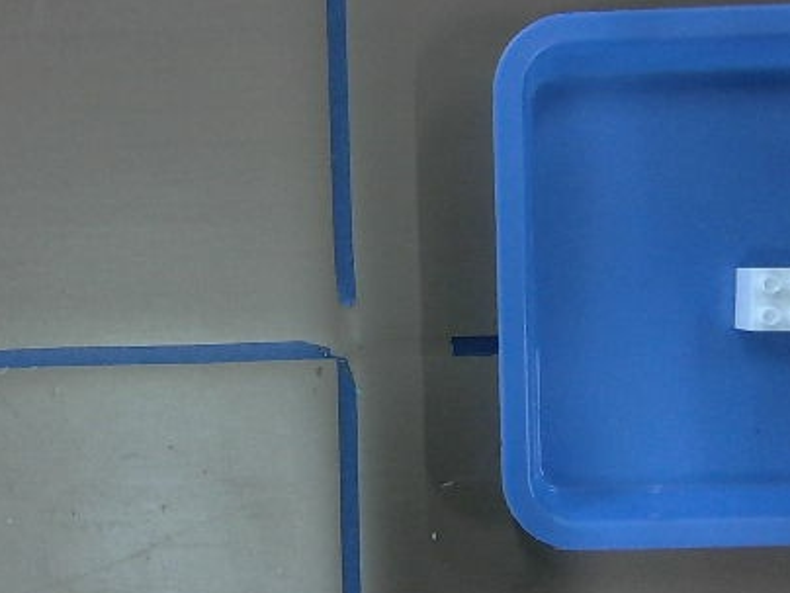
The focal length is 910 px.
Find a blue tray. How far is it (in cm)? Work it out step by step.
Location: (679, 147)
Edges: (710, 8), (721, 545)
Span in the image = √((721 - 710)² + (545 - 8)²) = 537 px
Actual span ≈ 26.3 cm
Distance = focal length · actual span / span in the image = 910 · 26.3 / 537 = 44.6 cm
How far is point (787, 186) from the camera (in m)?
0.472
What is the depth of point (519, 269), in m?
0.448
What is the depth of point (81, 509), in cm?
49.5
